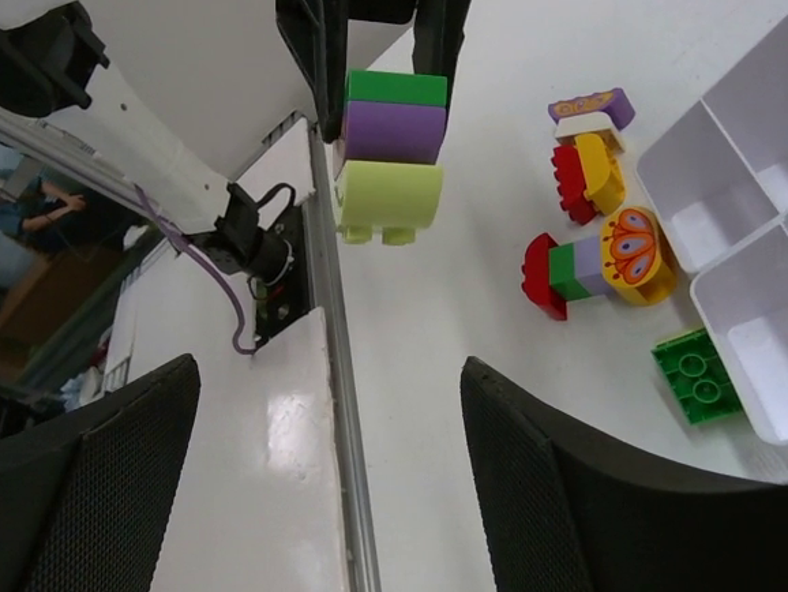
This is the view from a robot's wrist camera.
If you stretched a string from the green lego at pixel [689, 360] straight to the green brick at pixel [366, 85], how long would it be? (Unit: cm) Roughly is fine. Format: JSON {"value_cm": 25}
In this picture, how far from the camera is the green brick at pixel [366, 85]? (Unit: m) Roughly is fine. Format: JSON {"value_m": 0.17}
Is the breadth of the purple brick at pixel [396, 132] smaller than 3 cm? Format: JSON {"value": true}
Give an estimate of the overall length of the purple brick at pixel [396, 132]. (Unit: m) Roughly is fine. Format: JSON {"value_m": 0.03}
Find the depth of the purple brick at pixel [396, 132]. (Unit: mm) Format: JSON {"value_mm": 172}
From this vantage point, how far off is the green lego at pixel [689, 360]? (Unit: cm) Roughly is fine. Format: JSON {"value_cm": 30}
